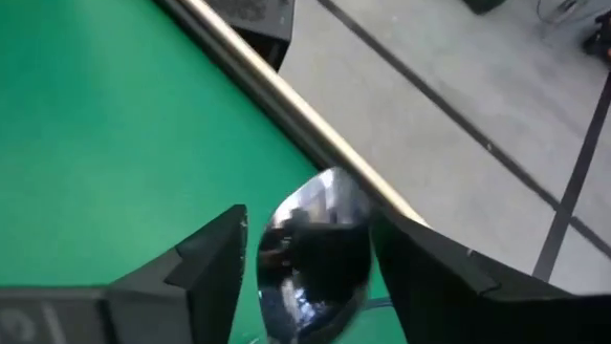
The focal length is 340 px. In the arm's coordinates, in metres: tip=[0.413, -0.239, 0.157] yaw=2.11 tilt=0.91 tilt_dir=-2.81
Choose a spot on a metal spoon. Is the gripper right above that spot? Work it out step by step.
Metal spoon: pixel (313, 250)
Where the gripper would land: (311, 221)
Offset right in the image ≈ -0.001 m
Offset up in the image ≈ -0.010 m
Image right, in the arm's axes = (cos(yaw), sin(yaw)) = (cos(2.11), sin(2.11)) = (-0.513, 0.858)
Image up, in the arm's axes = (-sin(yaw), cos(yaw)) = (-0.858, -0.513)
Move = offset right × image right + offset up × image up = -0.001 × (-0.513, 0.858) + (-0.010) × (-0.858, -0.513) = (0.009, 0.004) m
New position = tip + move = (0.413, -0.239) + (0.009, 0.004) = (0.422, -0.235) m
Distance to move = √(0.009² + 0.004²) = 0.010 m
Lined up (within 0.02 m)? 0.010 < 0.02, so yes
